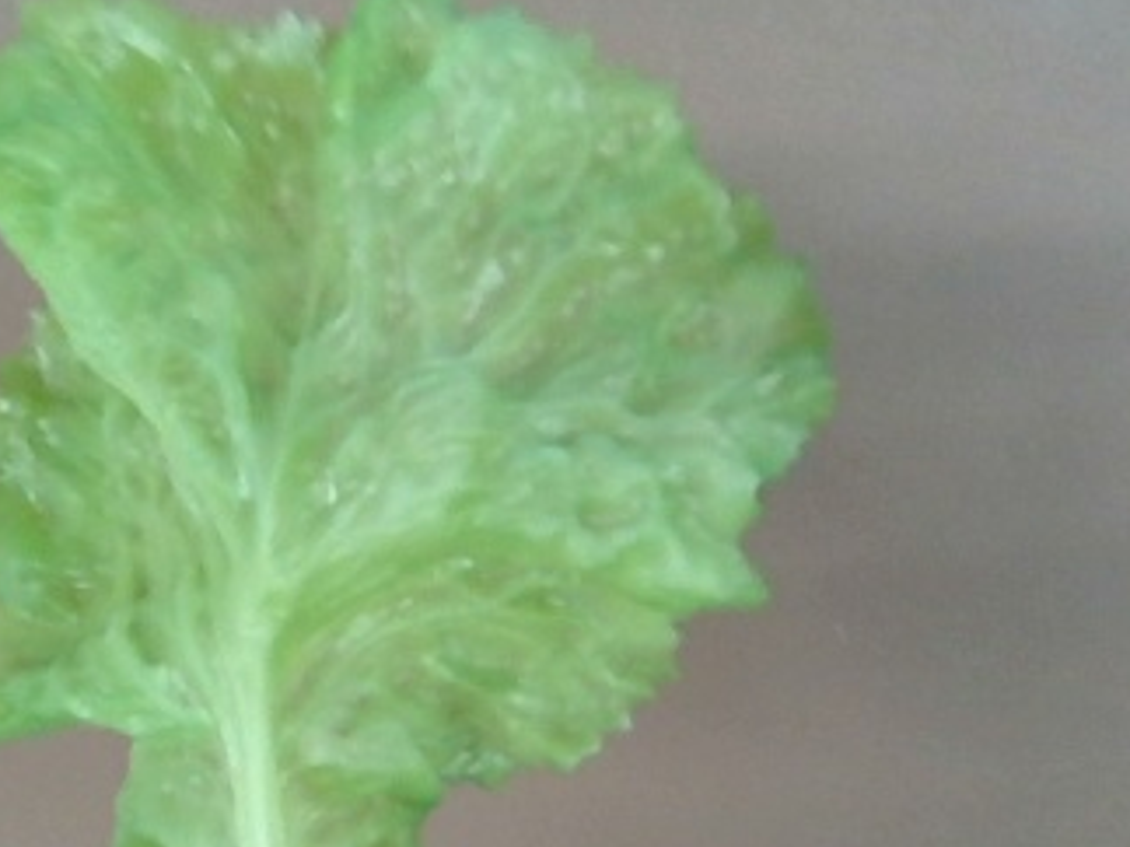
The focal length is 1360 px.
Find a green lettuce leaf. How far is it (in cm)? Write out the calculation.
Pixel: (407, 393)
Edges: (45, 729), (593, 56)
Apparent span = √((593 − 45)² + (729 − 56)²) = 868 px
Actual span ≈ 12.3 cm
Depth = focal length × actual span ÷ apparent span = 1360 × 12.3 ÷ 868 = 19.3 cm
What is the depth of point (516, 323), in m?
0.182
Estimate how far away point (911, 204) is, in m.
0.365
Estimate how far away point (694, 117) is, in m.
0.358
